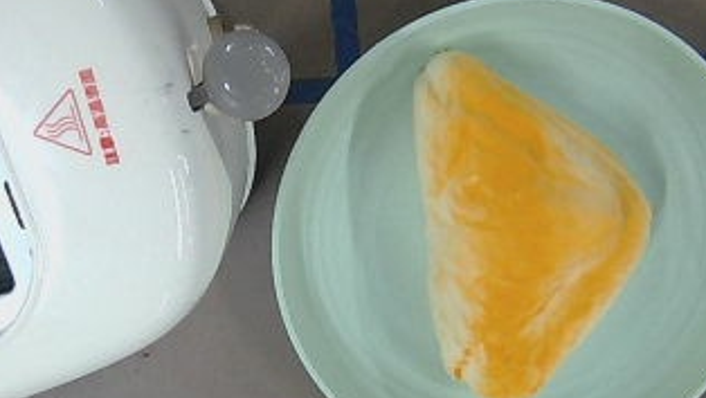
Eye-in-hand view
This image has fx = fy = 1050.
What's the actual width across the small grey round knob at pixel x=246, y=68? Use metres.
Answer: 0.02 metres
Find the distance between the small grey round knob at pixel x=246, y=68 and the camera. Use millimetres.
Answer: 280 millimetres
